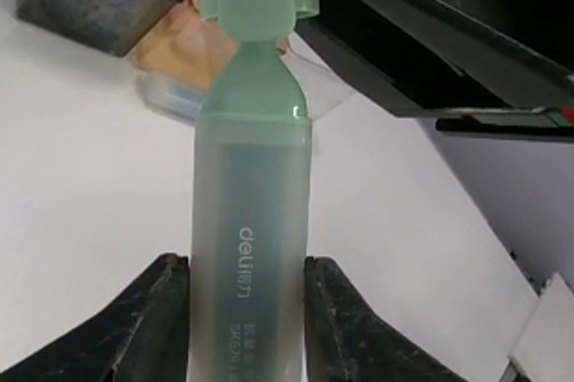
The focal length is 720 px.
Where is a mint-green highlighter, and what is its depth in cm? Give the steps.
Pixel: (251, 203)
Edge pixels: (197, 154), (309, 155)
Size in the image = sqrt((309 - 197)**2 + (155 - 154)**2) = 112 px
Physical size ~ 2.2 cm
Distance = focal length * physical size / size in the image = 720 * 2.2 / 112 = 14.1 cm
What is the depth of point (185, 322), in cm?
13.1
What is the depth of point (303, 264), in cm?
14.6
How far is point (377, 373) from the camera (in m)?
0.085
